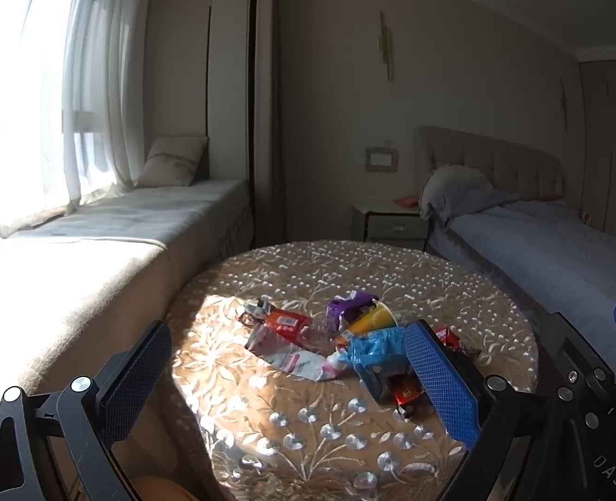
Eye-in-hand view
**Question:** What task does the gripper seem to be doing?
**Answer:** It seems to be picking up or sorting the wrappers and packets piled on the table.

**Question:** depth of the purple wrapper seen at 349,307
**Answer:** 44.2 cm

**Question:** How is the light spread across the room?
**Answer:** Bright at the left window, dim elsewhere

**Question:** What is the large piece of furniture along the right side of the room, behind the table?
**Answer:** A bed

